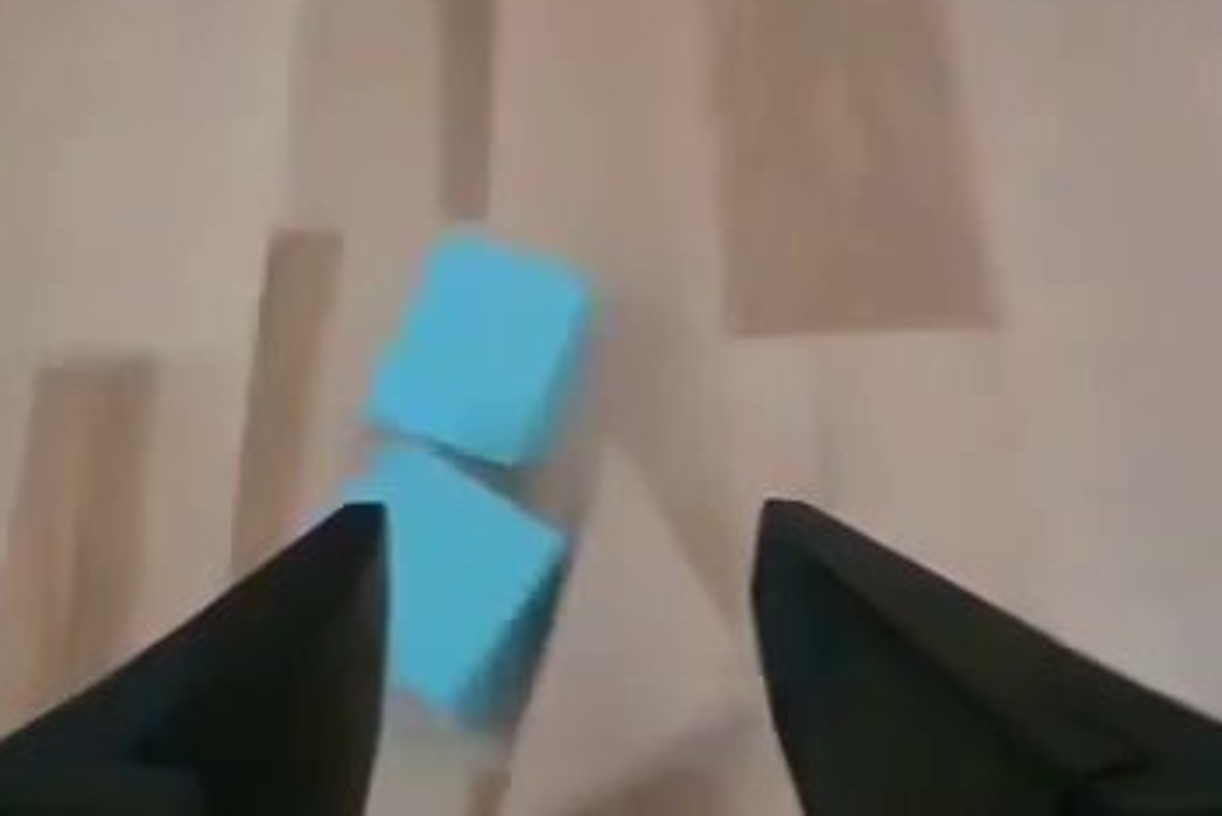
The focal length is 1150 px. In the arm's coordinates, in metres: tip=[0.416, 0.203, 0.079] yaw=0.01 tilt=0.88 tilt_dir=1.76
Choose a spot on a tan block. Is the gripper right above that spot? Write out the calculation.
Tan block: at (603, 642)
Going straight down, the gripper lands at: (636, 698)
Offset right in the image: about -0.004 m
Offset up in the image: about 0.007 m
Image right, in the arm's axes = (cos(yaw), sin(yaw)) = (cos(0.01), sin(0.01)) = (1.000, 0.010)
Image up, in the arm's axes = (-sin(yaw), cos(yaw)) = (-0.010, 1.000)
Move = offset right * image right + offset up * image up = -0.004 * (1.000, 0.010) + 0.007 * (-0.010, 1.000) = (-0.004, 0.007) m
Target = tip + move = (0.416, 0.203) + (-0.004, 0.007) = (0.412, 0.210) m
Distance to move = sqrt((-0.004)^2 + 0.007^2) = 0.008 m
Lined up (within 0.02 m)? 0.008 < 0.02, so yes
